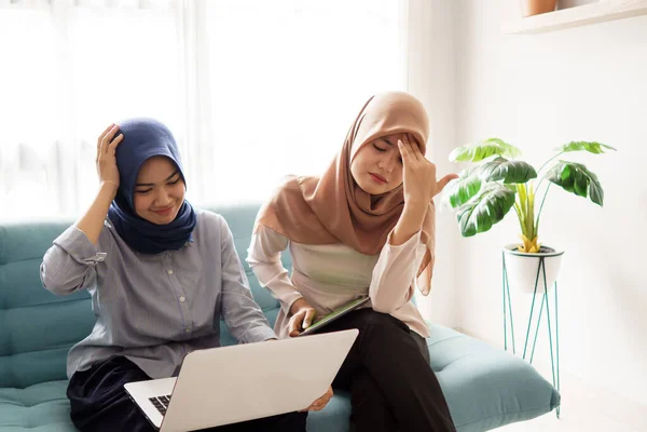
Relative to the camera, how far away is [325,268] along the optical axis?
1.92 meters

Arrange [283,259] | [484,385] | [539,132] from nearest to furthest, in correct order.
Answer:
[484,385] → [283,259] → [539,132]

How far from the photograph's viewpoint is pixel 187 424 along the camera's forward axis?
134 cm

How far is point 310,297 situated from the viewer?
1931 millimetres

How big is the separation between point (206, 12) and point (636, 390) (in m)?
2.31

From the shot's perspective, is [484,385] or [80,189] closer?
[484,385]

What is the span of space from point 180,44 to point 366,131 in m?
1.16

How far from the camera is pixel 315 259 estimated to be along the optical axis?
6.37ft

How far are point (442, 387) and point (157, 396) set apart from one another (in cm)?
79

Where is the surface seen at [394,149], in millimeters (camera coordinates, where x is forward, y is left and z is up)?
(1834, -197, 185)

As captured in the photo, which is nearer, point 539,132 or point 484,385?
point 484,385

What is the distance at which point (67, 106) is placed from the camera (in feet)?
8.09

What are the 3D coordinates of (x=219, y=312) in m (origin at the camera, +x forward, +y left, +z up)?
(1.92, 0.30, -0.28)

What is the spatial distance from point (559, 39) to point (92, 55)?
6.30 ft

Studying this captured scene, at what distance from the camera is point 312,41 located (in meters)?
3.03

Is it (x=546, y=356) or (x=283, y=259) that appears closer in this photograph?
(x=283, y=259)

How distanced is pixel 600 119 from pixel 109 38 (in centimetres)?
196

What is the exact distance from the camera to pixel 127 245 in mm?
1813

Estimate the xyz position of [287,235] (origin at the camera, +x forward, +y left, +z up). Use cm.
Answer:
(192, 10, -6)

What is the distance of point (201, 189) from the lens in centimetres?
280

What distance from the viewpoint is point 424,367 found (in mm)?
1620

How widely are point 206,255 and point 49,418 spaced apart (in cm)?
59

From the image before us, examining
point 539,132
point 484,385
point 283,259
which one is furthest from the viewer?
point 539,132
